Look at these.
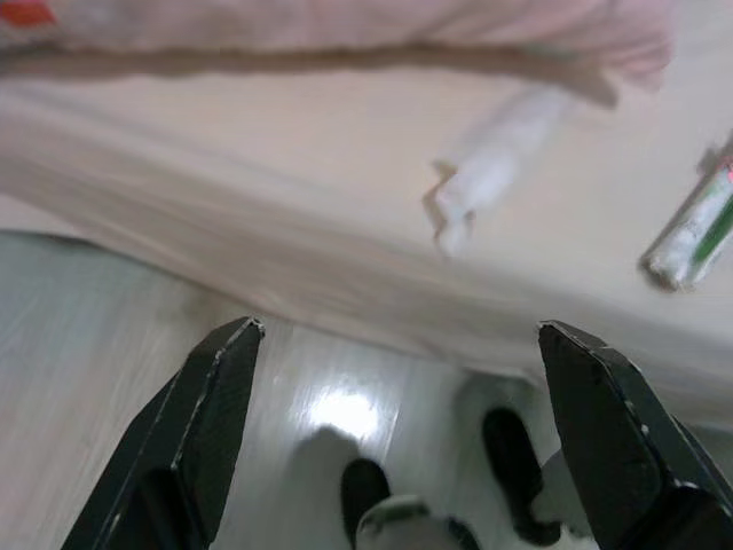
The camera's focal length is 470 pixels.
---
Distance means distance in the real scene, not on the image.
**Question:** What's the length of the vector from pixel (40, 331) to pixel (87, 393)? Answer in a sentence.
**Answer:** I'd say 120 mm.

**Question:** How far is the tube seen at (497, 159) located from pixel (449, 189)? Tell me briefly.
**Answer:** Somewhere around 44 mm.

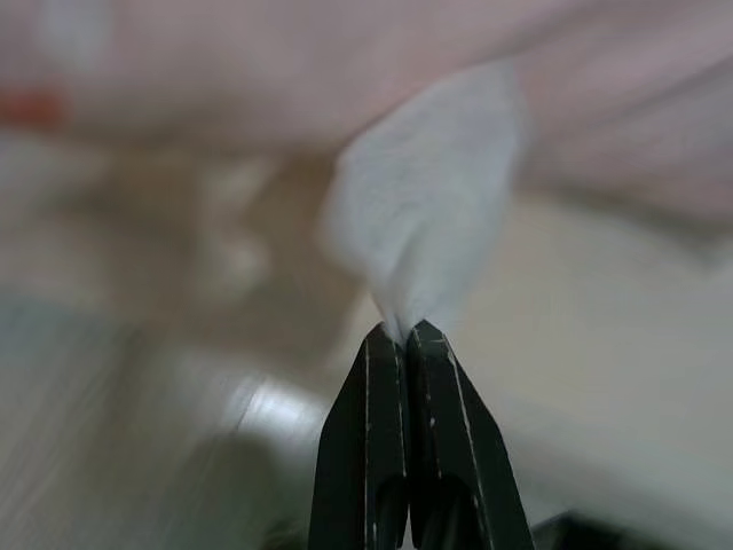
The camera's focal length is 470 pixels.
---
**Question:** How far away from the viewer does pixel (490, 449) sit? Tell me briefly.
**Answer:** Depth: 70 mm.

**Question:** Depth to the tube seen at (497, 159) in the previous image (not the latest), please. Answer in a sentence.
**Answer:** Its depth is about 346 mm.

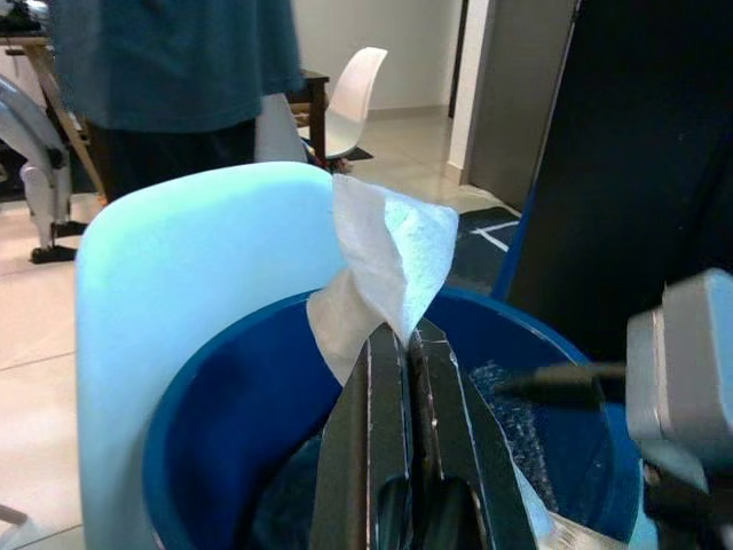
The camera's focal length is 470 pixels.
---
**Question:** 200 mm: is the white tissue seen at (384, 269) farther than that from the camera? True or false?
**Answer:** false

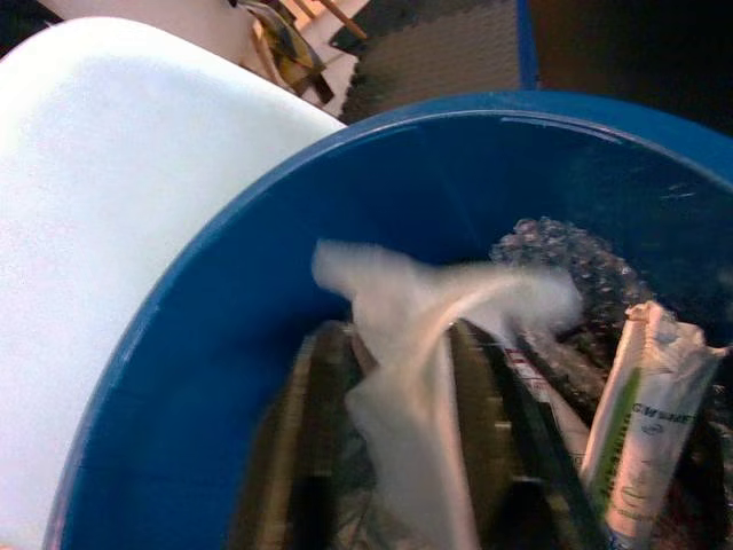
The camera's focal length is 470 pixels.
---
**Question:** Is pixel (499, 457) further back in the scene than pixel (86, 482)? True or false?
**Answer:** false

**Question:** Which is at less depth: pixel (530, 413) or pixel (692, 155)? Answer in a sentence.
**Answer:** Pixel (530, 413) is closer to the camera.

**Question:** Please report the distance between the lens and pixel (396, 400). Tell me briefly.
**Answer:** 101 mm, roughly.

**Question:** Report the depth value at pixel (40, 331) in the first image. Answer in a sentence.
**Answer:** That's 685 mm.

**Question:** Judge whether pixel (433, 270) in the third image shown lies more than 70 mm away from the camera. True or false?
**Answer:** true

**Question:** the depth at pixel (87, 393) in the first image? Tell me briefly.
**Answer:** About 666 mm from the camera.

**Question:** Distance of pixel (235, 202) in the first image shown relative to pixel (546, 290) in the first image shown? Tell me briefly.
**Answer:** Roughly 233 mm in a straight line.

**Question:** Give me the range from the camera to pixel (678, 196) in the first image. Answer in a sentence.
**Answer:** The depth is 354 mm.

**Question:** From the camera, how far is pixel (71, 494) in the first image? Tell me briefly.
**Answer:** 631 mm from the camera.

